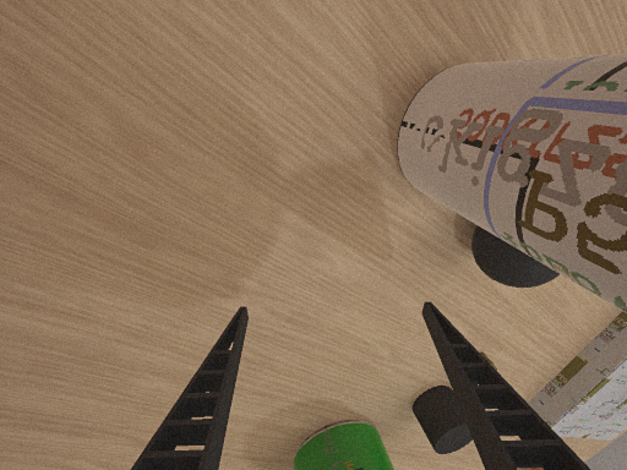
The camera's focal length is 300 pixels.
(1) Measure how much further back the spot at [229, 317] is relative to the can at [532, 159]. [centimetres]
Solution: It's 7.9 cm deeper.
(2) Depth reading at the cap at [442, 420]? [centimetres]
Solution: It's about 20.2 cm away.
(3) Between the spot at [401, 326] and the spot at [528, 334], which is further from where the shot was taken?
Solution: I think the spot at [528, 334].
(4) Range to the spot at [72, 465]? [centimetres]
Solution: Roughly 16.6 cm from the viewpoint.
